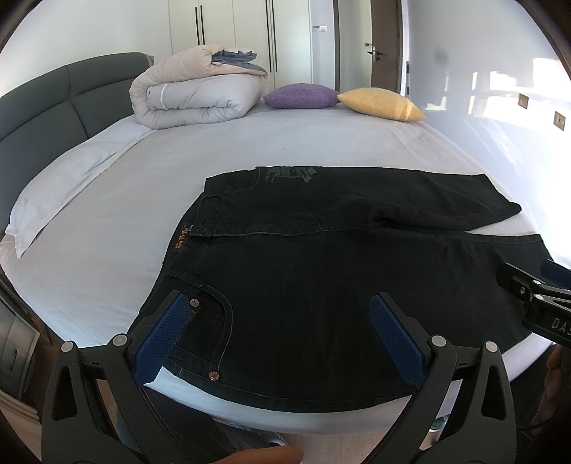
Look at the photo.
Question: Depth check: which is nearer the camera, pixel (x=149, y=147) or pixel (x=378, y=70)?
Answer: pixel (x=149, y=147)

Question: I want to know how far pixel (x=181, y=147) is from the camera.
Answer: 695 mm

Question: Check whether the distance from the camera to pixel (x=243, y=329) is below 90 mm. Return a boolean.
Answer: false

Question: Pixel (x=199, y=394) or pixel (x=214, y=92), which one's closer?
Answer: pixel (x=199, y=394)

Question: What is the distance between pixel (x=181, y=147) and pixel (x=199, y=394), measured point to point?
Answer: 764 mm

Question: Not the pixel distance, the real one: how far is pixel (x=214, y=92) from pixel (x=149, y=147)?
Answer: 378 mm

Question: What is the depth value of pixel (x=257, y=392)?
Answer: 152 mm

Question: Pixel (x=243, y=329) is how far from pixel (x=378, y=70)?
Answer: 3111 mm

